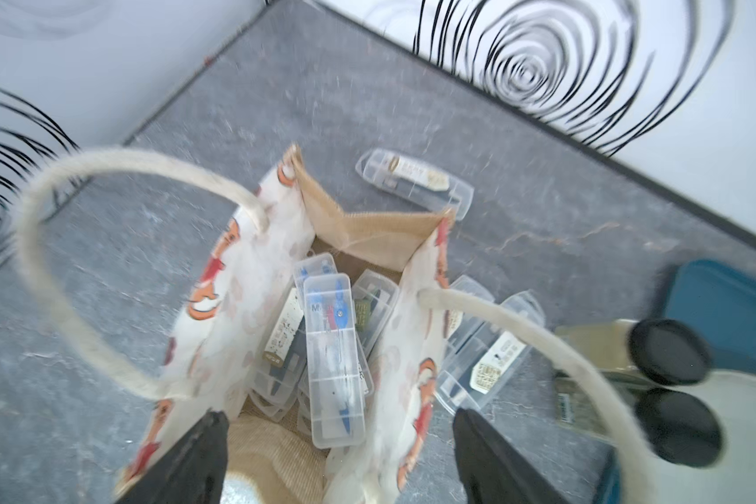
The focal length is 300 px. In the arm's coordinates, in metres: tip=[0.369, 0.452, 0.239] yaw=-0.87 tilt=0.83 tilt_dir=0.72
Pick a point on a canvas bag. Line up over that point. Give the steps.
Canvas bag: pixel (347, 484)
Going straight down, the gripper lands at: (345, 396)
Error right in the image ≈ 0.001 m
Error up in the image ≈ -0.050 m
Image right, in the arm's axes = (cos(yaw), sin(yaw)) = (cos(-0.87), sin(-0.87)) = (0.645, -0.764)
Image up, in the arm's axes = (-sin(yaw), cos(yaw)) = (0.764, 0.645)
Move = error right * image right + error up * image up = 0.001 * (0.645, -0.764) + (-0.050) * (0.764, 0.645) = (-0.038, -0.033) m
Goal = tip + move = (0.369, 0.452) + (-0.038, -0.033) = (0.331, 0.419) m
Distance to move = sqrt((-0.038)^2 + (-0.033)^2) = 0.050 m
Lined up to begin with (within 0.02 m)? 0.050 >= 0.02, so no
